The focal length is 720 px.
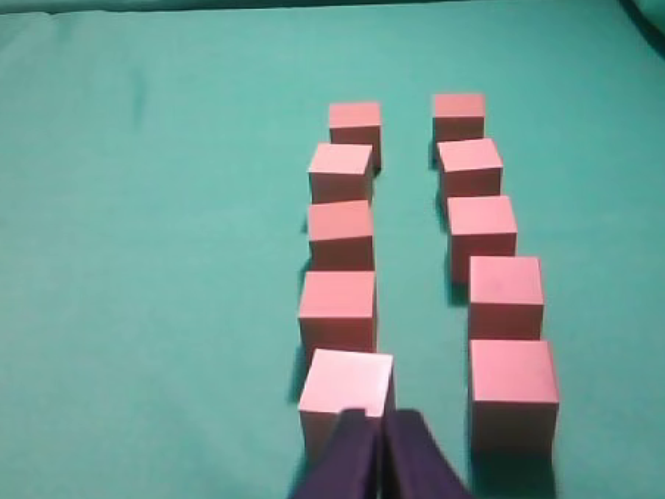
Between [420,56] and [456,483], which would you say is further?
[420,56]

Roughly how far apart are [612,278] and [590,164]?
97 mm

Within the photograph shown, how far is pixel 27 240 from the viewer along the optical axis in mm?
376

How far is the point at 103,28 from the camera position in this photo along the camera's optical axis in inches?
24.14

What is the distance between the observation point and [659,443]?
252mm

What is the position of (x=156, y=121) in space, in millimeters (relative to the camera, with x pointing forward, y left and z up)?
(472, 112, 82)

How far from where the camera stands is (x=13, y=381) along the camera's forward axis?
0.298 meters

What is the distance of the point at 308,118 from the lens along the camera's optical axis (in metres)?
0.459

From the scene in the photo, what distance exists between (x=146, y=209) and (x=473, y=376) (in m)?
0.215

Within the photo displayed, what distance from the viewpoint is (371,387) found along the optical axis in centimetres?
24.4

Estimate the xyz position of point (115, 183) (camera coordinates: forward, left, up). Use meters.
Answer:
(0.415, 0.121, 0.037)

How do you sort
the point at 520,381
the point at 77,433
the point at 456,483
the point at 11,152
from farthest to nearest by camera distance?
the point at 11,152, the point at 77,433, the point at 520,381, the point at 456,483

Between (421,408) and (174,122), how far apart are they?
27.6 centimetres

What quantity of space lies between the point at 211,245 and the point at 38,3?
429 mm

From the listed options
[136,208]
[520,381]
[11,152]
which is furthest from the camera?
[11,152]

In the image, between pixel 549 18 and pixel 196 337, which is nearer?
pixel 196 337

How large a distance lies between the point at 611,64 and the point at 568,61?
29mm

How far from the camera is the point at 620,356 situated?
11.19 inches

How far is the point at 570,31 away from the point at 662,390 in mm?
352

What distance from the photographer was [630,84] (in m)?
0.463

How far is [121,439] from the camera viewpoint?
27.4cm

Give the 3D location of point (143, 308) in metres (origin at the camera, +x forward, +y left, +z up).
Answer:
(0.329, 0.084, -0.026)

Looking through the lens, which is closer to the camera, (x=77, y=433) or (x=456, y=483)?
(x=456, y=483)
